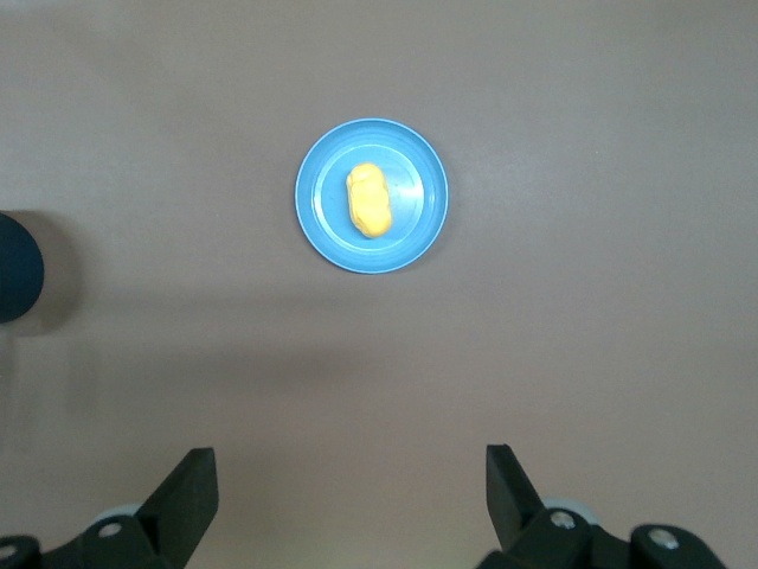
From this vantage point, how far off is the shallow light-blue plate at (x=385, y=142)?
59.3 centimetres
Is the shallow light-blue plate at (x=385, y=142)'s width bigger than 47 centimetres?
no
